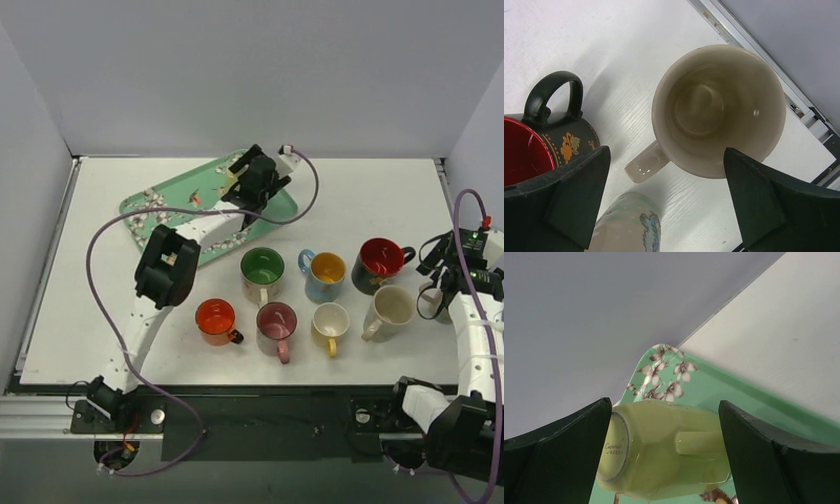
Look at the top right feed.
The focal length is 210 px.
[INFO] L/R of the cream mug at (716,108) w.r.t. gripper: right
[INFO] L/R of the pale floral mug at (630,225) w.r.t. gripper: left
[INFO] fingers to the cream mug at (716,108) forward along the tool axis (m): 0.11
